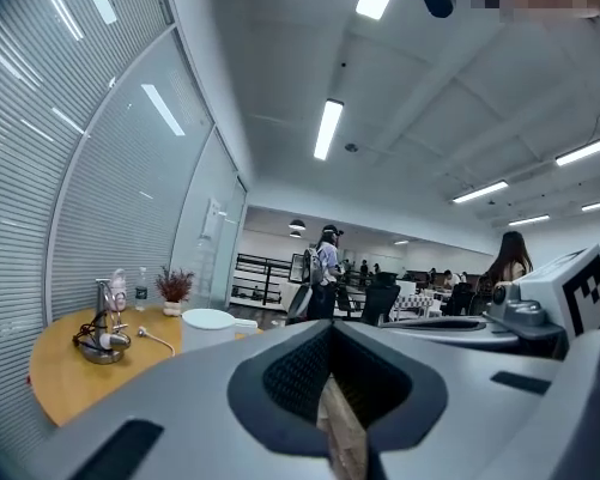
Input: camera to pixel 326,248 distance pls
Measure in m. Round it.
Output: about 1.9m
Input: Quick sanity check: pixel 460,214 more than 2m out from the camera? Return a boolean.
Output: true
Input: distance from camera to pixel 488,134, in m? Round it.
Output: about 1.8m
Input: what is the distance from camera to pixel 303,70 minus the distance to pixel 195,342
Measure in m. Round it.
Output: about 1.5m
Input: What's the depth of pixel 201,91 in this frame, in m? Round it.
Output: about 1.2m
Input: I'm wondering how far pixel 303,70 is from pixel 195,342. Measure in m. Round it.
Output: about 2.9m
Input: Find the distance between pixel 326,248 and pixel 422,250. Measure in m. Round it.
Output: about 4.4m
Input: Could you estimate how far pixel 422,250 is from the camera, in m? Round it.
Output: about 4.7m
